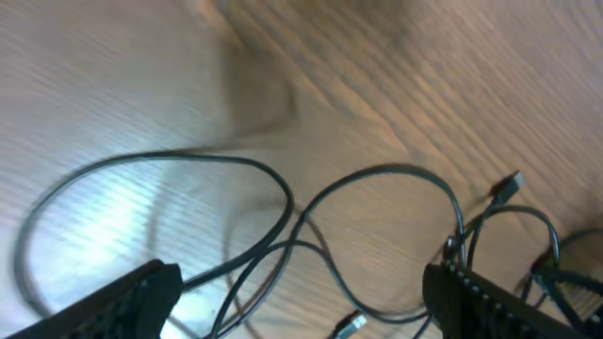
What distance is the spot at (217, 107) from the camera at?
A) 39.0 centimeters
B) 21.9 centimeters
B) 21.9 centimeters
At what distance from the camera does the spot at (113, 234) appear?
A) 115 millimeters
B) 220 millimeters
B) 220 millimeters
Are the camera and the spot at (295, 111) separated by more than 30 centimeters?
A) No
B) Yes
A) No
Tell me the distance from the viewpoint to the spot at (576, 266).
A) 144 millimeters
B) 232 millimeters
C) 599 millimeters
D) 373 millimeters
D) 373 millimeters
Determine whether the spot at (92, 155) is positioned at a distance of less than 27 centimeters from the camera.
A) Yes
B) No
A) Yes
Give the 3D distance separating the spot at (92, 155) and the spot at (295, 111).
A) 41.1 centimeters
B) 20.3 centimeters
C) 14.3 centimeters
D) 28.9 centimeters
C) 14.3 centimeters
